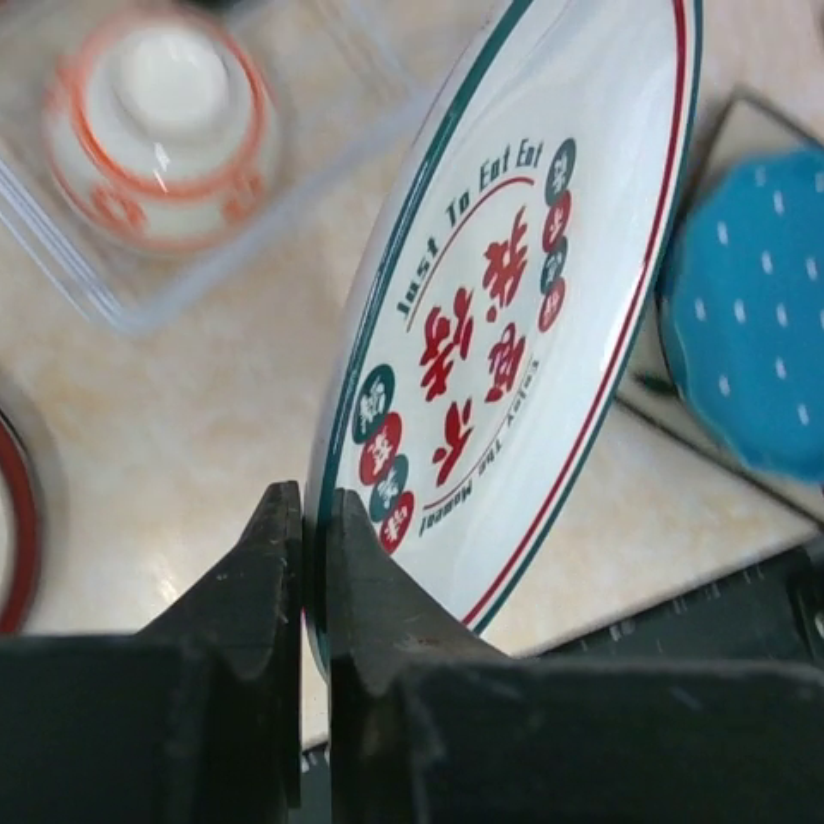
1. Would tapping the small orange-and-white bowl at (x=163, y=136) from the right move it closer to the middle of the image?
no
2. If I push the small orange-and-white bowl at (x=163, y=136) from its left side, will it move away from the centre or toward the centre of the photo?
toward the centre
